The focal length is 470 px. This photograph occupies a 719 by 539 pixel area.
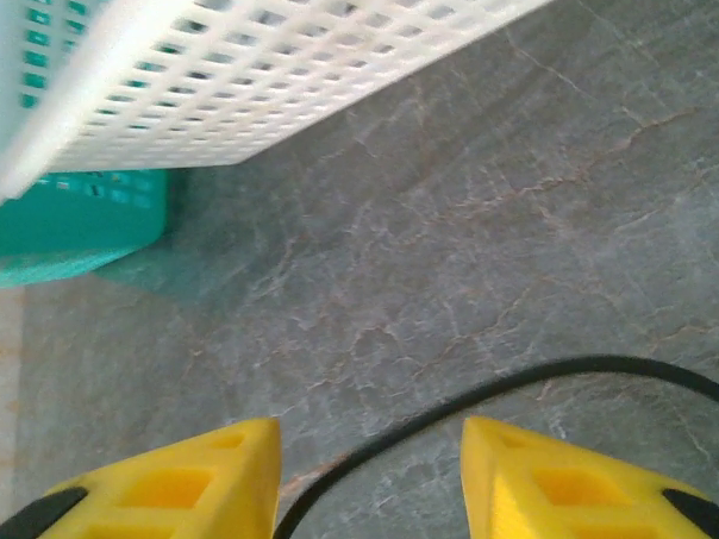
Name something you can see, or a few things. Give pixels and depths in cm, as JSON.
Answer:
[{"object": "grey tabletop", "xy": [461, 244], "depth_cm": 15.2}]

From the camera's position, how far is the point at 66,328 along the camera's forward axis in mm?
450

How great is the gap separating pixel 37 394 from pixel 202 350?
0.363m

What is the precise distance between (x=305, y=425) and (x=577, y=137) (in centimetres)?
15.1

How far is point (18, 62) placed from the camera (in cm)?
20.3

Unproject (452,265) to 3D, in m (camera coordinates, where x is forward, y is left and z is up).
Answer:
(0.154, -0.031, 0.001)

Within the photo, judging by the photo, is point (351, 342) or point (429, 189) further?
point (351, 342)

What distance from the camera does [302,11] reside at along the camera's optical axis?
10.2 centimetres

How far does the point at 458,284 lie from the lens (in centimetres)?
15.2

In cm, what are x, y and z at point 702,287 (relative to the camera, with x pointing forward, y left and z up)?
(10.6, -8.0, -0.4)

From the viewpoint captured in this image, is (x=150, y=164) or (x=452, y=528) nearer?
(x=452, y=528)

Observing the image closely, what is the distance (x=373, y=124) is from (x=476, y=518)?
0.145 metres

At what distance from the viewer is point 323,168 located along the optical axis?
20.3cm

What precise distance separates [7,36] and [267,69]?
0.153 metres

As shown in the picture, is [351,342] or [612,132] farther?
[351,342]

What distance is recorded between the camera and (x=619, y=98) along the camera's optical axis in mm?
121

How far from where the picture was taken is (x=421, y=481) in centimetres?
15.6

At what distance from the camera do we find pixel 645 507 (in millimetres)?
58
